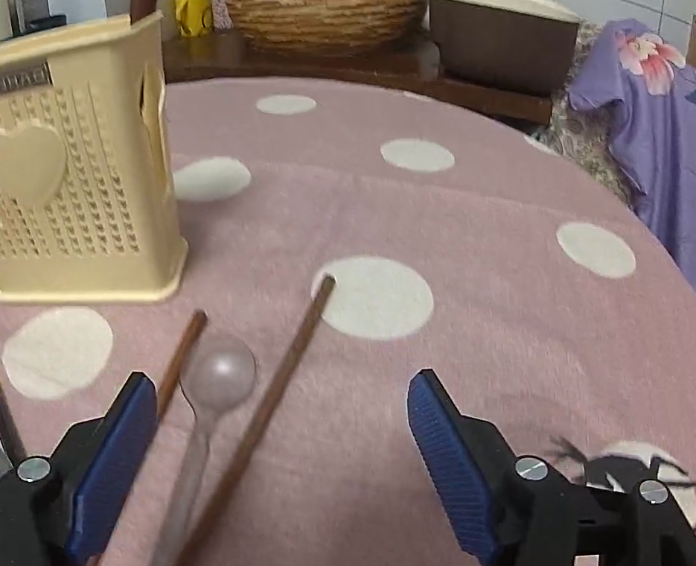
What's the depth to the spot at pixel (x=593, y=212)?
A. 171 millimetres
B. 750 millimetres
C. 358 millimetres
D. 81 millimetres
C
Is the spot at pixel (x=256, y=400) located more distant from the camera compared to the spot at pixel (x=399, y=516)?
A. No
B. Yes
B
Which of the spot at pixel (x=142, y=334) and the spot at pixel (x=77, y=450) is at the front, depth-wise?
A. the spot at pixel (x=77, y=450)
B. the spot at pixel (x=142, y=334)
A
What is the distance between the camera and the spot at pixel (x=222, y=12)?
A. 881 millimetres
B. 1852 millimetres
A
